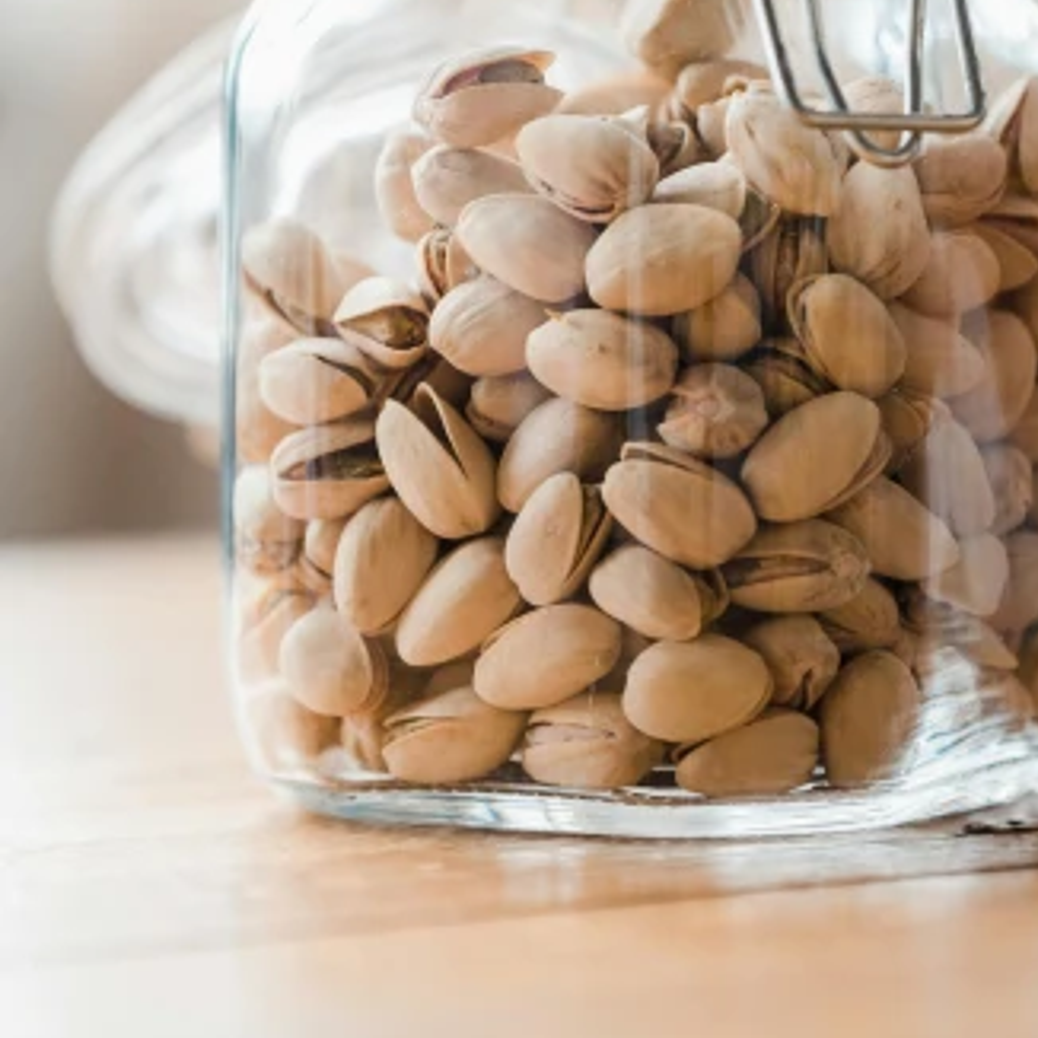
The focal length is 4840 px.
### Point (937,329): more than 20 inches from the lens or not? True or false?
true

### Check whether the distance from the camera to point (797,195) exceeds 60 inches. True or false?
false

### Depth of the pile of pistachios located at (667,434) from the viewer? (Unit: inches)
around 23.7 inches

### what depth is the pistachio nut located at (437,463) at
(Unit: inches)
around 24.0 inches

